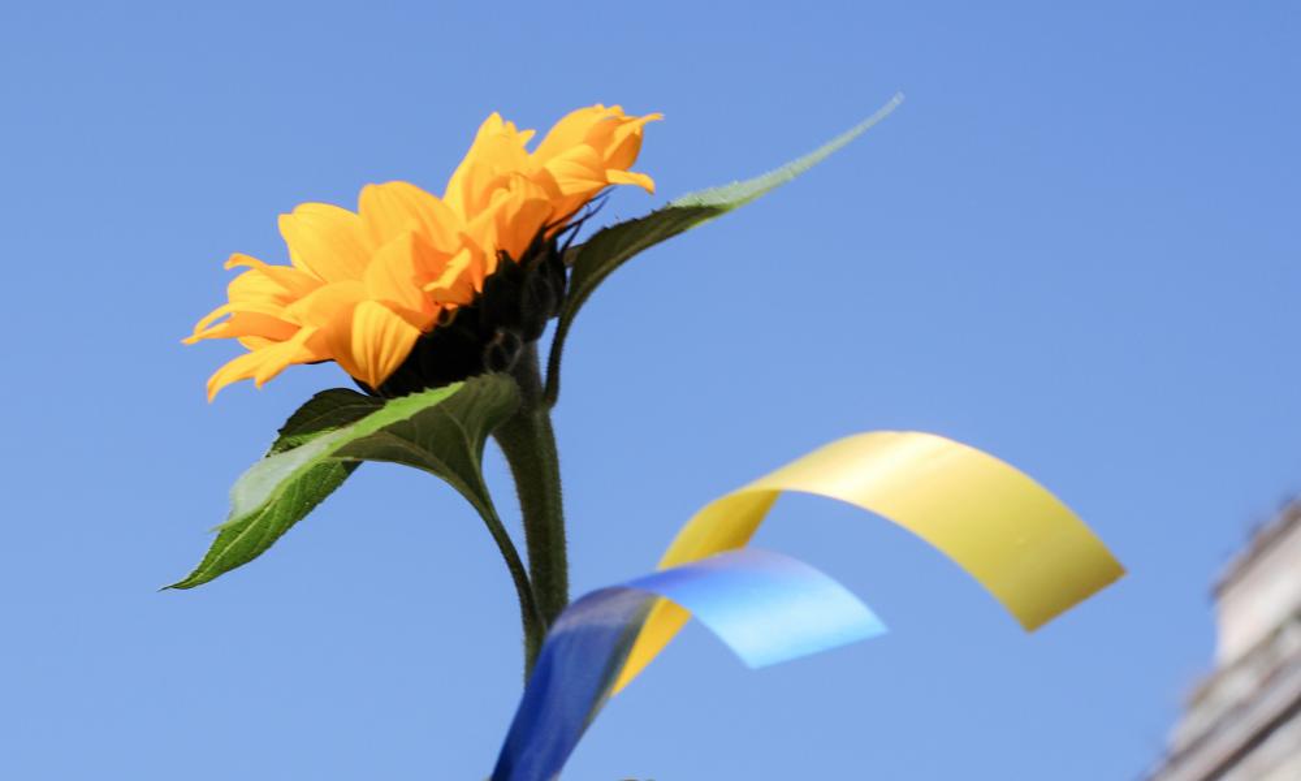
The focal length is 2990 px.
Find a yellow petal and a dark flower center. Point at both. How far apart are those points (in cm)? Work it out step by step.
Yellow petal: at (260, 363), depth ≈ 72.7 cm
Dark flower center: at (488, 323), depth ≈ 73.4 cm
Gap in the image plane ≈ 5.6 cm
Depth gap = 73.4 − 72.7 = 0.7 cm
Distance = √(gap in the image plane² + depth gap²) = √(5.6² + 0.7²) = 5.6 cm
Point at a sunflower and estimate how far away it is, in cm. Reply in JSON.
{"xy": [427, 262], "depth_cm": 72.4}
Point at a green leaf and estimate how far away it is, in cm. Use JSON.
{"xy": [671, 225], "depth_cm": 75.1}
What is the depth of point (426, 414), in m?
0.724
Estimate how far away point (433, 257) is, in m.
0.724
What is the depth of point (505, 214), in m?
0.723
